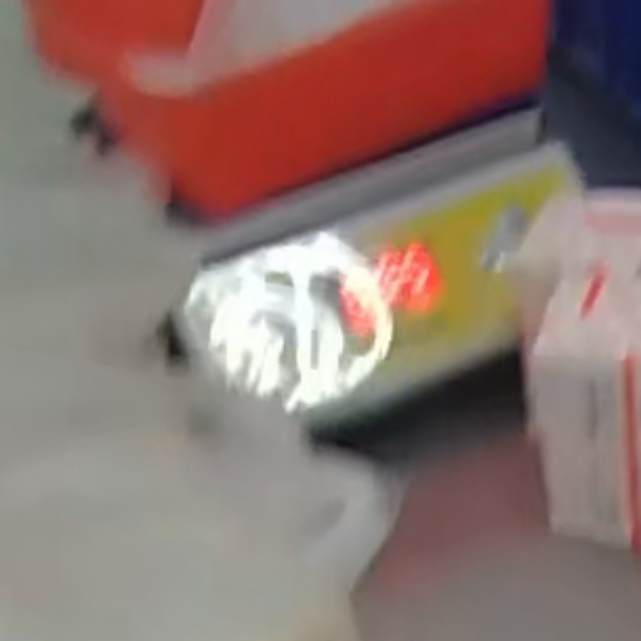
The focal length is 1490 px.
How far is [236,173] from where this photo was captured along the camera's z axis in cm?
86.5

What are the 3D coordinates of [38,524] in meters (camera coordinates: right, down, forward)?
(-0.106, 0.078, 0.577)

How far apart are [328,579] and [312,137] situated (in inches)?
12.95

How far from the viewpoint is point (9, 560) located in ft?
1.88

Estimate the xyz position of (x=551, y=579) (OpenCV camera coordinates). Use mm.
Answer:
(122, 137, 780)

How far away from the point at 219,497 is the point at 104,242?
0.586 ft

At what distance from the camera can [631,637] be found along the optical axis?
739 millimetres

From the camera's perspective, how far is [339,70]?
84.0cm

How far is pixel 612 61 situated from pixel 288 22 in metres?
0.25

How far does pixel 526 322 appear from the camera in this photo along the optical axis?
0.81m

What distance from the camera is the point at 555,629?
74.2 centimetres

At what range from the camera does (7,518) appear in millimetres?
573

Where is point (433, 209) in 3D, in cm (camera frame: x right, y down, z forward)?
(6.5, -6.4, 86.0)

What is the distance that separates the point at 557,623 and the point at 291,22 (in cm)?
40.5

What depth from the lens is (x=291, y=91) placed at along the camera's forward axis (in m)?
0.84

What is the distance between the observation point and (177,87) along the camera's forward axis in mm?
814
